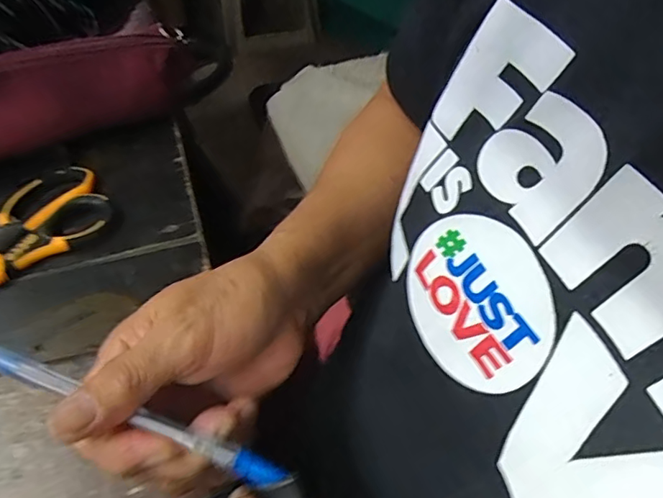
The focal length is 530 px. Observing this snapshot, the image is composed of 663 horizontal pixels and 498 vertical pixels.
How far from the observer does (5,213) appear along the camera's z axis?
0.40 meters

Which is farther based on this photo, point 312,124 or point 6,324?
point 312,124

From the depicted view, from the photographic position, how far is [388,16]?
2092 millimetres

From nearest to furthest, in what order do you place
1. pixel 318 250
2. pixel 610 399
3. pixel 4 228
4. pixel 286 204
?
pixel 610 399 < pixel 318 250 < pixel 4 228 < pixel 286 204

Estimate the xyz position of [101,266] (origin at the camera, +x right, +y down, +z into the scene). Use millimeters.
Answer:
(-165, 12, 386)

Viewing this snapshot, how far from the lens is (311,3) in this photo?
6.336 ft

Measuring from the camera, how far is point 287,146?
78.0 centimetres

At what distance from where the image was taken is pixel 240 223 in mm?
715

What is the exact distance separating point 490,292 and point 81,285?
11.49 inches

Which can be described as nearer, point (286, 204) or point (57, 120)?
point (57, 120)

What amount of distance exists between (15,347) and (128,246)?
0.10 m

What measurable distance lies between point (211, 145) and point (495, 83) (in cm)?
158.6

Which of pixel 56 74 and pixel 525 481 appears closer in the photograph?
pixel 525 481

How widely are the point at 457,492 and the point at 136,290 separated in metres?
0.25

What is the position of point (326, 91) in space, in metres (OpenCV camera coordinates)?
(-0.008, -0.240, 0.802)

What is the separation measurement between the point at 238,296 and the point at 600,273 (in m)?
0.14

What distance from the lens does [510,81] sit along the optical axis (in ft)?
0.64

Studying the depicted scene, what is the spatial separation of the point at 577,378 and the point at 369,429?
13.3 centimetres

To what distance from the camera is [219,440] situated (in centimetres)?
21.9

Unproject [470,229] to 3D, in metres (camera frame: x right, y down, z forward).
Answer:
(0.055, -0.008, 0.210)

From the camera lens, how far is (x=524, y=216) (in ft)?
0.63

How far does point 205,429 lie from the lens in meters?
0.22

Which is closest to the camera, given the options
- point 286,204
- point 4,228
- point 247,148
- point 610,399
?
point 610,399
